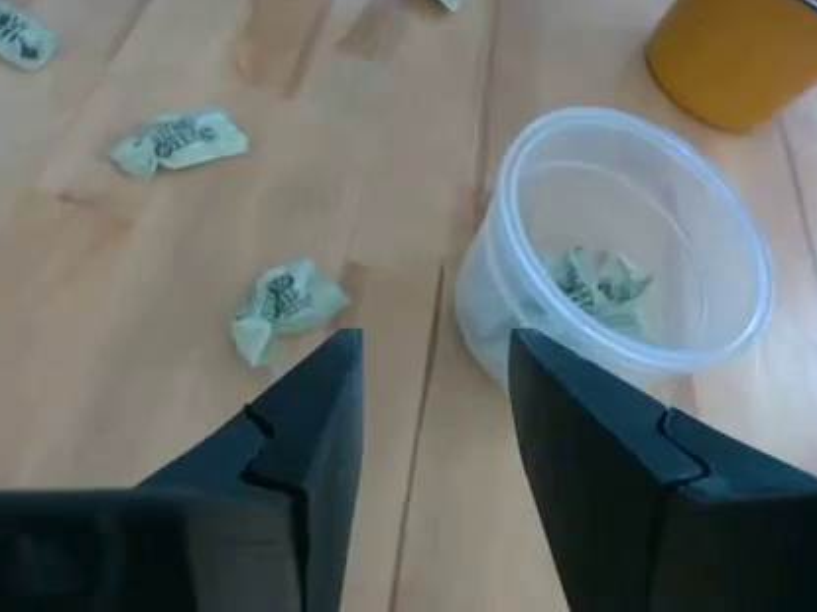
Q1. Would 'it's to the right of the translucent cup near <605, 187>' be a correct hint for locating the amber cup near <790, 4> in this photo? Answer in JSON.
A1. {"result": "yes"}

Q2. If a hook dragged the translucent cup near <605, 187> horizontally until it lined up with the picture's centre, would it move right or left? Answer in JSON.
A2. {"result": "left"}

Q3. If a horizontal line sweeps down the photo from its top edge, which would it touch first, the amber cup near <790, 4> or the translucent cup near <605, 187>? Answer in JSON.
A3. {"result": "the amber cup"}

